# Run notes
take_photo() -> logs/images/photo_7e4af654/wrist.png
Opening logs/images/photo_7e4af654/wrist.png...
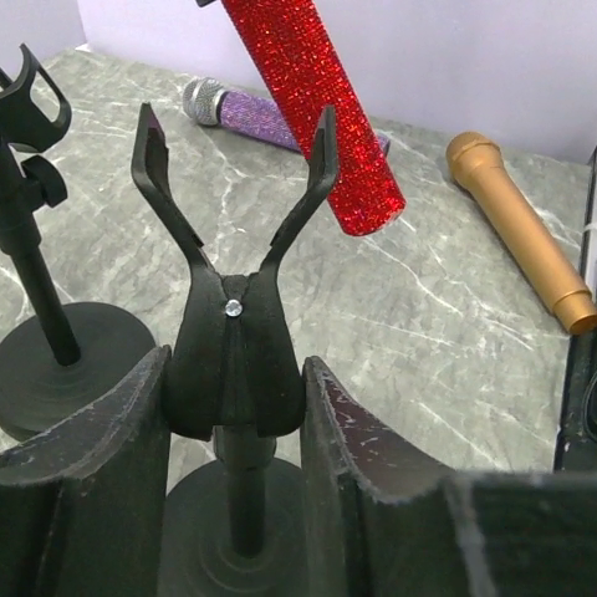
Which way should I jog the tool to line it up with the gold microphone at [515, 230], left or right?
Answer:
right
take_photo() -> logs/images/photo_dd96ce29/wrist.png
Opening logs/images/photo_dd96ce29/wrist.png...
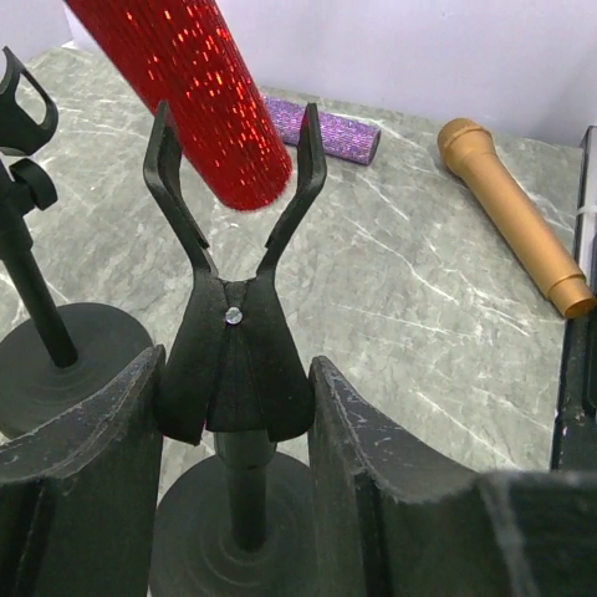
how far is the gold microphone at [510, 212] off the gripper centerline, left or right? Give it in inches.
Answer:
right: 8.2 inches
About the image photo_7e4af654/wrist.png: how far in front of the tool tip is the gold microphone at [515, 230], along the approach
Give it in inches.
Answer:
9.9 inches
